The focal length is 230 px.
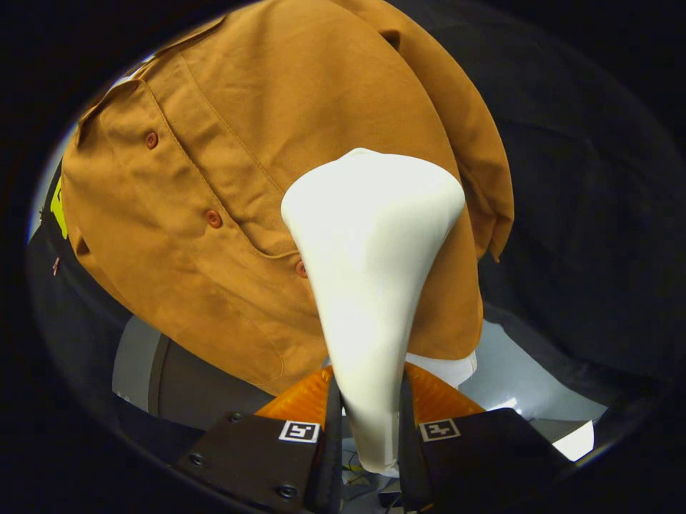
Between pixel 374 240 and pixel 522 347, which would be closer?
pixel 374 240

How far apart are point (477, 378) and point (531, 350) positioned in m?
0.29

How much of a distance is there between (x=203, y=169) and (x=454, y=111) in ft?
0.58

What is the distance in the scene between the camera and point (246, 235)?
0.494ft

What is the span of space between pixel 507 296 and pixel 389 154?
93.2 cm

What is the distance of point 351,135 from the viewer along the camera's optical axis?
0.11 m

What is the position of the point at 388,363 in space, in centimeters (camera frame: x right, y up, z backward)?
(2.1, -6.0, -10.2)

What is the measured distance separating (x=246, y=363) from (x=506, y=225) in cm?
33.8

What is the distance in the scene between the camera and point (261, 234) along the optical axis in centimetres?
15.0

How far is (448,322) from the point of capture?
18.9 centimetres

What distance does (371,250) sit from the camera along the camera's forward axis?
108 millimetres

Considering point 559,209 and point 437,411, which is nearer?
point 437,411

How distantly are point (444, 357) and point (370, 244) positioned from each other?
199 mm

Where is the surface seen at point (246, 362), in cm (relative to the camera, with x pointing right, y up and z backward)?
(-10.7, -12.7, -21.3)

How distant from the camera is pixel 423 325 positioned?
195mm

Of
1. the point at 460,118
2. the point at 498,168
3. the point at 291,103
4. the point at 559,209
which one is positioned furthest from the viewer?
the point at 559,209

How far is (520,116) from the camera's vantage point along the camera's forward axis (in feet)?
1.08

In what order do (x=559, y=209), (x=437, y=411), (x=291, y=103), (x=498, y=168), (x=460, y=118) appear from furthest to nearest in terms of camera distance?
(x=559, y=209) → (x=498, y=168) → (x=460, y=118) → (x=291, y=103) → (x=437, y=411)

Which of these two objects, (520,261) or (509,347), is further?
(509,347)

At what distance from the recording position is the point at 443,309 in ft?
0.59

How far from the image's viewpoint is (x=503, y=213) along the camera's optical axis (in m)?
0.20

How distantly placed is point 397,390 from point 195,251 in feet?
0.60

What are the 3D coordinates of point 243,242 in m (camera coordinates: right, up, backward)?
(-0.070, 0.012, -0.152)
